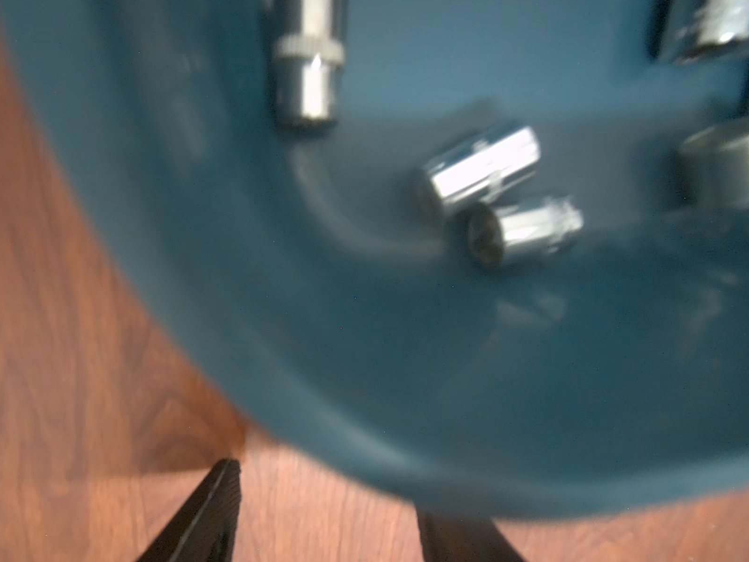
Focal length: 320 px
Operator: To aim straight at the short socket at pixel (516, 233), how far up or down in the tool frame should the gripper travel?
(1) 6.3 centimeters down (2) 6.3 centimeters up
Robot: (2)
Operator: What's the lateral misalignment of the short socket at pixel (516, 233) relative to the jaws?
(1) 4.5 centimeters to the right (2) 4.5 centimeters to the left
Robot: (1)
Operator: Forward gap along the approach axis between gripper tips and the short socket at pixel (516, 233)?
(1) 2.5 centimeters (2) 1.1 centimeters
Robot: (2)
